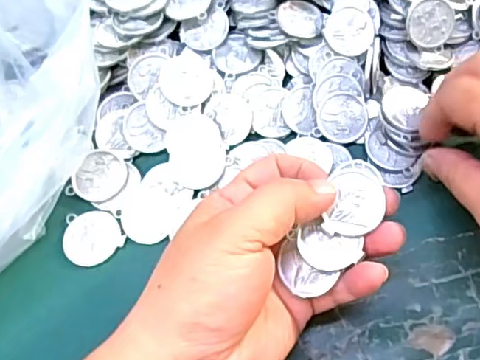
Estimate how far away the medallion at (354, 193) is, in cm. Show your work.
Opposite edges: (354, 159), (354, 236)
Physical size ≈ 3.5 cm
Apparent size = 236 - 159 = 77 px
Focal length ≈ 560 px
Depth = focal length · physical size / apparent size = 560 · 3.5 / 77 = 25.5 cm
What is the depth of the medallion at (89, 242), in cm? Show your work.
Opposite edges: (62, 239), (125, 239)
Physical size ≈ 3.4 cm
Apparent size = 125 - 62 = 63 px
Depth = focal length · physical size / apparent size = 560 · 3.4 / 63 = 30.2 cm
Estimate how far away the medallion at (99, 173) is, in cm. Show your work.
Opposite edges: (71, 176), (128, 176)
Physical size ≈ 3.1 cm
Apparent size = 128 - 71 = 57 px
Depth = focal length · physical size / apparent size = 560 · 3.1 / 57 = 30.5 cm
